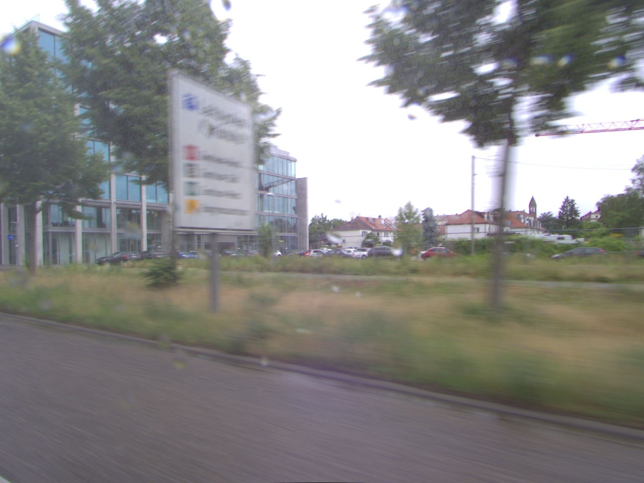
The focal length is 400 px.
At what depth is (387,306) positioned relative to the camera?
9.82 m

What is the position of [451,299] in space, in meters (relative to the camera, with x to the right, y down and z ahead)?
(3.06, 1.31, 9.31)

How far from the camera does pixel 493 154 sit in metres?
7.86

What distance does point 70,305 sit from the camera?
8.99 m

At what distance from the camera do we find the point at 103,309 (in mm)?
8259

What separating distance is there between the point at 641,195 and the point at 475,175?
91.9 feet

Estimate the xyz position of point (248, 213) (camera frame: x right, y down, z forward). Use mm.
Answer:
(-1733, -624, 9361)

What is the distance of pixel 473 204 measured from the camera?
33.2 m

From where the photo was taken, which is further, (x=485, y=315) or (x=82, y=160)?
(x=82, y=160)

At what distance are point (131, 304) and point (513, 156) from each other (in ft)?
29.9

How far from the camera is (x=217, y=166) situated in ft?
28.1

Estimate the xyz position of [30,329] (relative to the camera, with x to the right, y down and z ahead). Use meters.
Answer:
(-5.85, 1.70, 7.85)

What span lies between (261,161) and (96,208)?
44.6 metres

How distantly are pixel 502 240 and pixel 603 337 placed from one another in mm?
2306

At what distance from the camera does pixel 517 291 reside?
11.0 m

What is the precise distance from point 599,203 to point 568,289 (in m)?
49.0

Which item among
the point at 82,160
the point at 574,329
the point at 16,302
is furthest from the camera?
the point at 82,160

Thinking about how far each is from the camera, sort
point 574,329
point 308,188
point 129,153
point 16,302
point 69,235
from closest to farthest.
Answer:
point 574,329, point 16,302, point 129,153, point 69,235, point 308,188

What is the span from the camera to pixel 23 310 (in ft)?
30.4

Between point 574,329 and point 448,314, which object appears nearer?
point 574,329

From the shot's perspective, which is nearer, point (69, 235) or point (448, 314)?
point (448, 314)

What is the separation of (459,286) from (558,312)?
3422 millimetres

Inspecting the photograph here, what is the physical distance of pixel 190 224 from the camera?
7.90m
